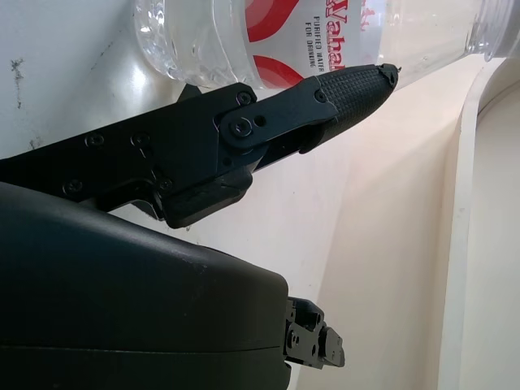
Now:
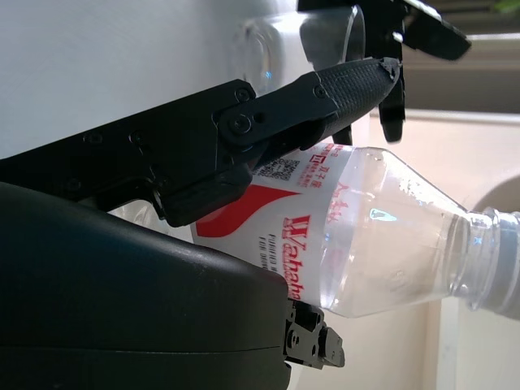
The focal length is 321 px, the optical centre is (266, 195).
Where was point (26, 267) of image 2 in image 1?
on the gripper
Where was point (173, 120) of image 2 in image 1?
on the gripper
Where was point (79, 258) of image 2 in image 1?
on the gripper
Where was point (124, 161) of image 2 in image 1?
on the gripper
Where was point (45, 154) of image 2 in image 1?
on the gripper
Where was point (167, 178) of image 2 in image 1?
on the gripper
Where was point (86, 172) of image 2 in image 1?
on the gripper
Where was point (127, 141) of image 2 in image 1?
on the gripper
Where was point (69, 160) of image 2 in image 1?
on the gripper
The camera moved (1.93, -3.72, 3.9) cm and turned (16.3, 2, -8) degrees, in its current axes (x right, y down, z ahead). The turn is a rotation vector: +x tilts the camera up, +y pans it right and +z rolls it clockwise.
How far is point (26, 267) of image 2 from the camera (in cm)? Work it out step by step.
Match in image 1: it moves with the camera, so can't triangulate
Depth ≈ 4.6 cm
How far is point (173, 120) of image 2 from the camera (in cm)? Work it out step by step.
Match in image 1: it moves with the camera, so can't triangulate
Depth ≈ 7.4 cm
